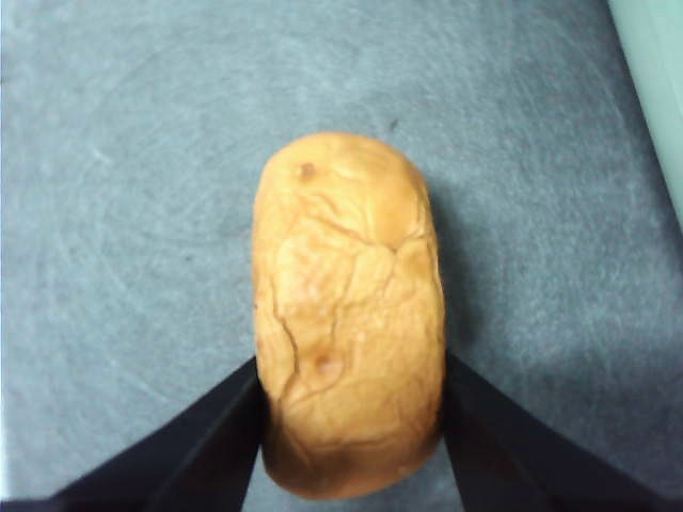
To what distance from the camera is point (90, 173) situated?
0.542 ft

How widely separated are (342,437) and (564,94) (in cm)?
13.2

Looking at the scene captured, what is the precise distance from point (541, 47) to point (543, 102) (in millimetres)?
20

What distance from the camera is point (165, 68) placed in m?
0.171

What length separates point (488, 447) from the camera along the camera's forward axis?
0.085m

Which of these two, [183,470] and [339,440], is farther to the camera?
[339,440]

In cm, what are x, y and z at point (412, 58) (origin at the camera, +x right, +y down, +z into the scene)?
(2.1, -6.8, 16.6)

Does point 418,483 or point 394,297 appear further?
point 418,483

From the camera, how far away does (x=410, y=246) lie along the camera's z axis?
10.6 centimetres

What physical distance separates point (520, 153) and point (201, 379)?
0.412 ft

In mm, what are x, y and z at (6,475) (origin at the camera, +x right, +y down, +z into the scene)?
(-108, 69, 150)

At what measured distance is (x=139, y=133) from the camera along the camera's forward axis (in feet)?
0.547

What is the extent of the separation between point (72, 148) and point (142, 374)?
0.269 feet

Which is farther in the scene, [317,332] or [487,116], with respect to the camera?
[487,116]

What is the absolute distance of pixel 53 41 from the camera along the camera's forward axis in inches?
6.89

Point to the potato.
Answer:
(347, 309)

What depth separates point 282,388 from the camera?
98 mm

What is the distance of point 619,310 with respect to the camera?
0.148 metres
